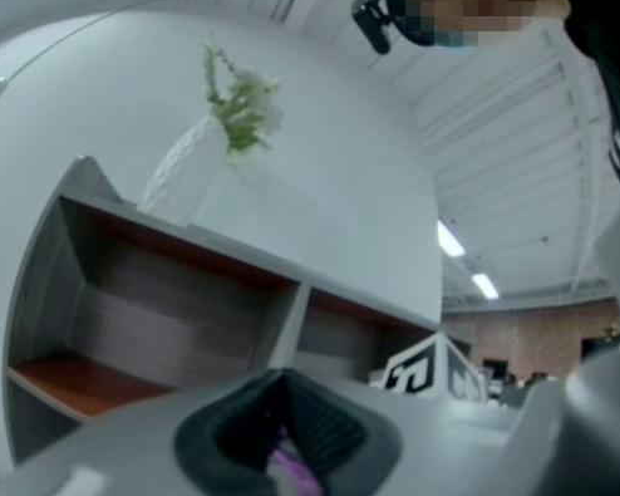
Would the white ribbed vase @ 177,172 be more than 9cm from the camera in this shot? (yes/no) Yes.
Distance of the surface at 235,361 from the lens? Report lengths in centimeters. Roughly 25.5cm from the viewpoint.
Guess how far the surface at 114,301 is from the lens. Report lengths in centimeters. Around 18.6cm.
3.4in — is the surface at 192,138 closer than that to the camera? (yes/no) No.
